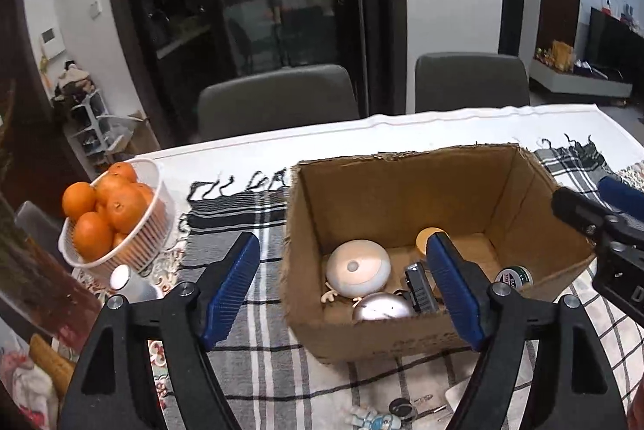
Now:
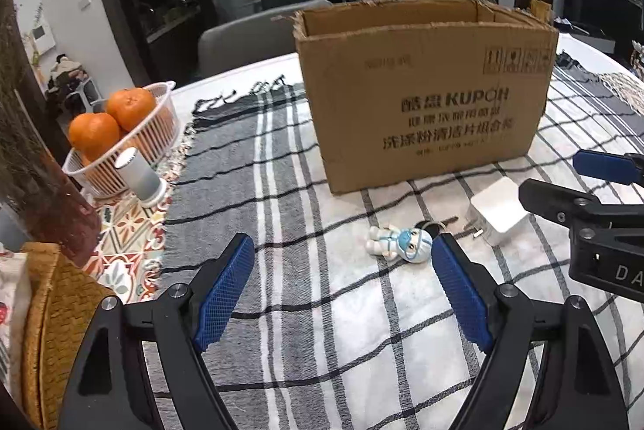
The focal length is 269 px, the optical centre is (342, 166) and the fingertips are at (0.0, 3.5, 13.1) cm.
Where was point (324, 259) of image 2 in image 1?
[309, 419]
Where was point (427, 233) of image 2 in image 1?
[398, 420]
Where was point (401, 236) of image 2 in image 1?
[374, 422]
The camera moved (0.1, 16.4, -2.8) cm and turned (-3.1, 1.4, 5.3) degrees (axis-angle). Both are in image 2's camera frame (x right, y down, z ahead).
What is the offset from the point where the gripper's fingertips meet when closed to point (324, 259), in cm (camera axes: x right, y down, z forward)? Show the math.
Match in image 1: (309, 419)
Lens distortion: too large to triangulate
Depth by eye ≈ 21.5 cm
Right of the camera ≈ -1.5 cm
Down from the camera ≈ 7.8 cm
Offset = (right, down, depth) - fingertips = (-1.5, 7.8, 21.5) - (0.0, 3.5, 13.1) = (-1.5, 4.3, 8.4) cm
Would closing now pinch that exact spot? no
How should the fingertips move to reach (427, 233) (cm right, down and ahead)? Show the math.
Match in image 1: (398, 420)
Lens distortion: too large to triangulate
Depth by eye ≈ 19.6 cm
Right of the camera ≈ 6.5 cm
Down from the camera ≈ 5.2 cm
Offset = (right, down, depth) - fingertips = (6.5, 5.2, 19.6) - (0.0, 3.5, 13.1) = (6.5, 1.7, 6.5) cm
Would closing now pinch that exact spot? no
